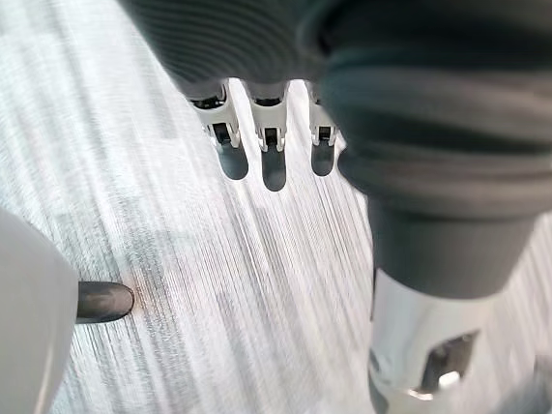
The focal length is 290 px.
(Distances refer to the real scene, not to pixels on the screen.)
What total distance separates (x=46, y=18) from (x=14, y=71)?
0.111 m

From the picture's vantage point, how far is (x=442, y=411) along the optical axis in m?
0.708

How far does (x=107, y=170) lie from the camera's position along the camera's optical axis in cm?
53.6

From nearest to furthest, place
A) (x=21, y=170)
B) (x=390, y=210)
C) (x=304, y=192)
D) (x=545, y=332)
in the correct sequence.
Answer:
(x=390, y=210), (x=21, y=170), (x=304, y=192), (x=545, y=332)

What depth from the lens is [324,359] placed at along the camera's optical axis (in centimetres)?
61.0

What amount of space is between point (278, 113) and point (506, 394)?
115.3cm

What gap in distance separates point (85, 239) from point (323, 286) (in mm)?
460

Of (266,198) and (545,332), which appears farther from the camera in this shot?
(545,332)

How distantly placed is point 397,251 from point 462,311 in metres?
0.020

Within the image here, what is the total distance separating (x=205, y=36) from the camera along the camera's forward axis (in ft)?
0.213

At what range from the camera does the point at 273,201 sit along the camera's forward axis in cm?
63.5

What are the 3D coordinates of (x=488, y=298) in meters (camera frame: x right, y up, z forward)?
(0.047, -0.020, 0.062)

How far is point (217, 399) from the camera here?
52.9 centimetres

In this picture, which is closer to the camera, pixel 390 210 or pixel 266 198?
pixel 390 210

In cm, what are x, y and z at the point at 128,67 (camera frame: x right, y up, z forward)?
(-27.0, 25.5, 57.7)

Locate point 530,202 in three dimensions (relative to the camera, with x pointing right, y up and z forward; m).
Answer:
(0.045, 0.001, 0.050)

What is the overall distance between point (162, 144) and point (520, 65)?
23.43 inches

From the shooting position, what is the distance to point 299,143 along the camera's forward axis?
687 mm

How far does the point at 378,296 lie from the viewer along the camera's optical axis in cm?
7.4

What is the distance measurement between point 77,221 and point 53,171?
88mm

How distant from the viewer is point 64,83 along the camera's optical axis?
0.536 meters

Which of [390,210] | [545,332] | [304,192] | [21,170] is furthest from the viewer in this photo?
[545,332]
